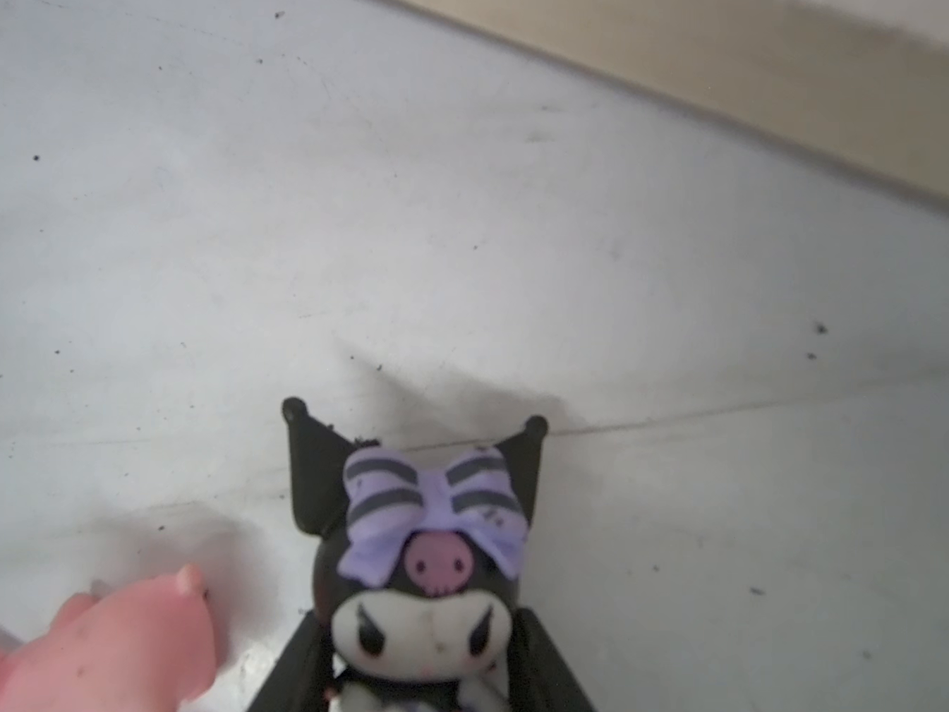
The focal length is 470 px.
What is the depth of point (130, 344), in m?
0.121
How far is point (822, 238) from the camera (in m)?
0.104
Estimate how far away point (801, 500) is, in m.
0.097
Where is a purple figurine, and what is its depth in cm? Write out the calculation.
Location: (416, 576)
Endpoints: (330, 628), (510, 631)
Apparent size = √((510 - 330)² + (631 - 628)²) = 180 px
Physical size ≈ 2.8 cm
Depth = focal length · physical size / apparent size = 470 · 2.8 / 180 = 7.3 cm
